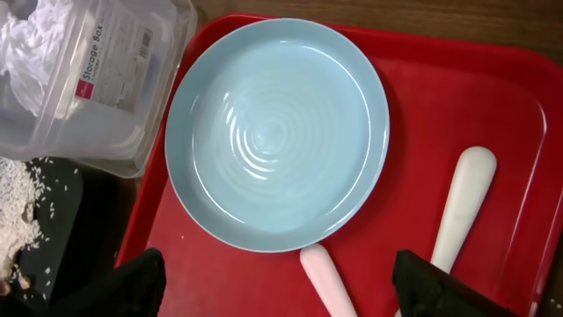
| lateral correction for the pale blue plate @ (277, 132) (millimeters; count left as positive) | 2 |
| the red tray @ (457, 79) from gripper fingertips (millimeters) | 193 |
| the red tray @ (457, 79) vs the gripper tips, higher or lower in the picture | higher |
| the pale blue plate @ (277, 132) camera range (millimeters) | 240 |
